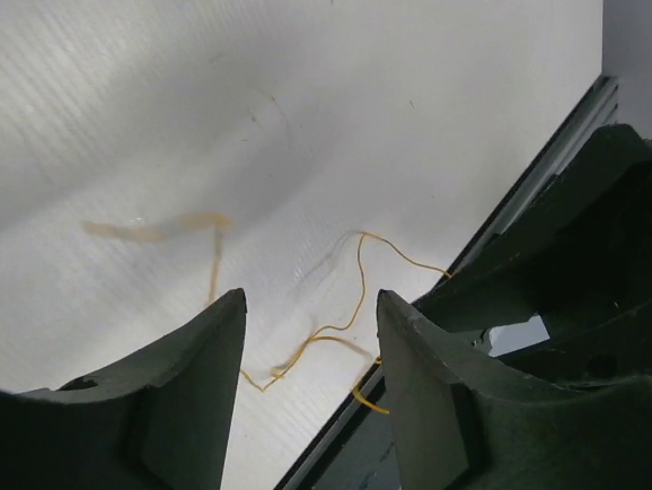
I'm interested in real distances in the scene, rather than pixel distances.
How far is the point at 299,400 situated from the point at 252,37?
0.24 m

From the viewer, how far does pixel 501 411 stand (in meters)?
0.05

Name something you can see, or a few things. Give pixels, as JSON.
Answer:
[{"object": "yellow cable", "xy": [362, 277]}]

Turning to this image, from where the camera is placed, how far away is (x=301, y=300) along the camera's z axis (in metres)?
0.30

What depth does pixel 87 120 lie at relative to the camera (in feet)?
0.60

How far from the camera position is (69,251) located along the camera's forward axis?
0.19m

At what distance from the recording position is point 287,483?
341 mm

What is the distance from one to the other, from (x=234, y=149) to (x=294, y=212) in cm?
5.9

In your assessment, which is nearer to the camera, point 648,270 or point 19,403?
point 19,403

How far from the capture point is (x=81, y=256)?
0.641 feet

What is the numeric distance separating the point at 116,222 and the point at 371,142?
179mm

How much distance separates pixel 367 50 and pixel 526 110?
0.25 meters

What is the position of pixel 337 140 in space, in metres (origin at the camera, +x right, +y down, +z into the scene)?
(0.008, -0.068, 0.288)

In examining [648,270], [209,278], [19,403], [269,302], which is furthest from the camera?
[269,302]

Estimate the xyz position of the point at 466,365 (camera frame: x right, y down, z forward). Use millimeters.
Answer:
(26, 23, 84)

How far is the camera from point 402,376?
4.14 inches

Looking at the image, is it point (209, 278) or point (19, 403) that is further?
point (209, 278)

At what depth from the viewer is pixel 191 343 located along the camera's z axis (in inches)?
3.71
